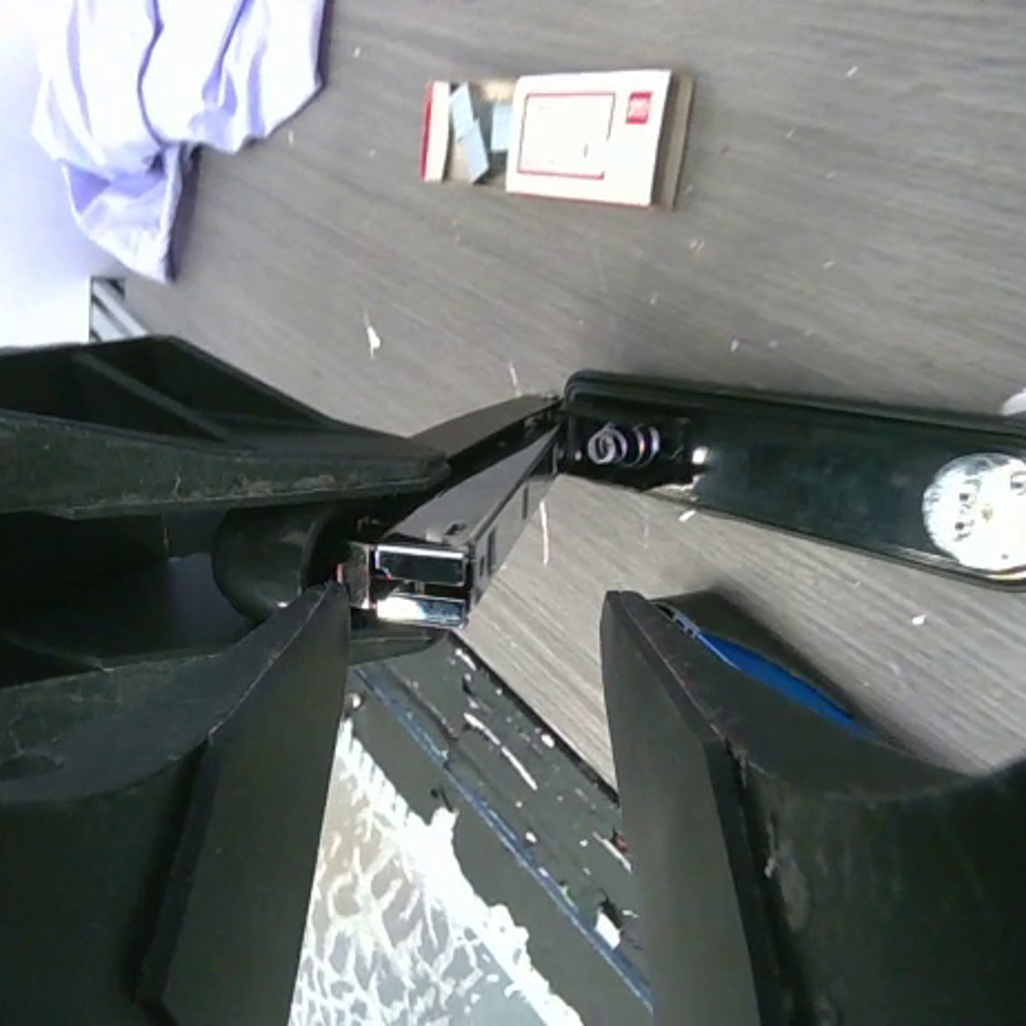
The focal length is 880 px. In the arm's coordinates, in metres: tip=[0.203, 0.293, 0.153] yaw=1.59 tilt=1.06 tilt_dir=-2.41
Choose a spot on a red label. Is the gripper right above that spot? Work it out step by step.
Red label: at (638, 109)
Where the gripper would land: (845, 523)
Offset right in the picture ≈ -0.071 m
Offset up in the picture ≈ 0.118 m
Picture right, in the arm's axes = (cos(yaw), sin(yaw)) = (cos(1.59), sin(1.59)) = (-0.019, 1.000)
Picture up, in the arm's axes = (-sin(yaw), cos(yaw)) = (-1.000, -0.019)
Move = offset right * picture right + offset up * picture up = -0.071 * (-0.019, 1.000) + 0.118 * (-1.000, -0.019) = (-0.117, -0.073) m
New position = tip + move = (0.203, 0.293) + (-0.117, -0.073) = (0.086, 0.220) m
Length of the move = sqrt((-0.117)^2 + (-0.073)^2) = 0.138 m
Lined up (within 0.02 m)? 0.138 >= 0.02, so no
